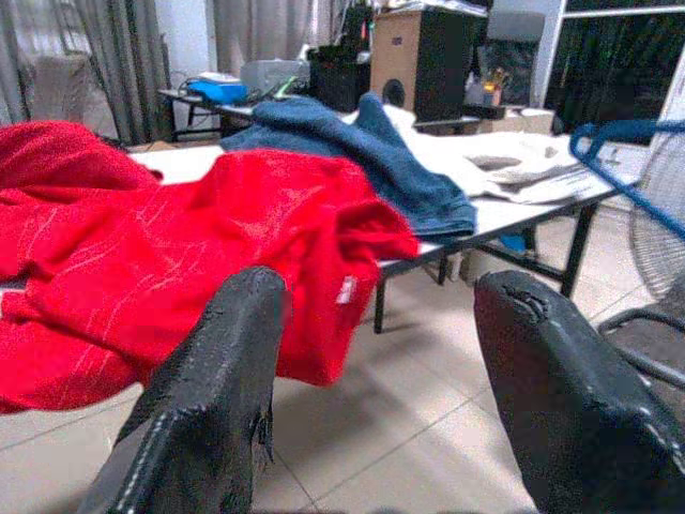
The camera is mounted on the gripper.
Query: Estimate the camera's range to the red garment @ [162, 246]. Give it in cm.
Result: Roughly 38.3 cm from the viewpoint.
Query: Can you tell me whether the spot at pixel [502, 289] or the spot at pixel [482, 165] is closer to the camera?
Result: The spot at pixel [502, 289] is in front.
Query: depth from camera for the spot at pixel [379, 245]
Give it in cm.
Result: The depth is 43.5 cm.
